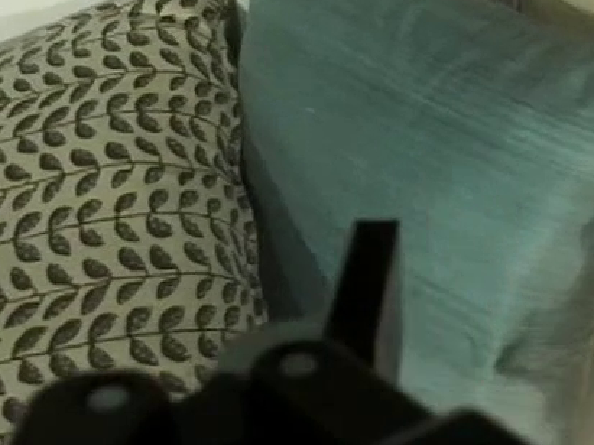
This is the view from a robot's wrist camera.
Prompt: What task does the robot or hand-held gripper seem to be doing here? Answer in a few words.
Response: Handling or arranging pillows

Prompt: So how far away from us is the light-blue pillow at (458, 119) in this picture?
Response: 66.3 cm.

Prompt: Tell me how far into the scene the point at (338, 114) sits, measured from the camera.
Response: 72.6 cm.

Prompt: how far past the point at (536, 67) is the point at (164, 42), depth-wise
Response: 14.6 cm.

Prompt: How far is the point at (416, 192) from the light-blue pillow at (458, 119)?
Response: 5.7 cm.

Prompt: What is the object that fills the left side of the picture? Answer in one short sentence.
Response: It is a cream-coloured pillow with a dark leaf pattern.

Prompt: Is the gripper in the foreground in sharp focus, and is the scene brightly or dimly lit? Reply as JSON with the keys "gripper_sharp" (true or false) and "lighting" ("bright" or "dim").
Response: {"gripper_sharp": false, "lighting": "dim"}

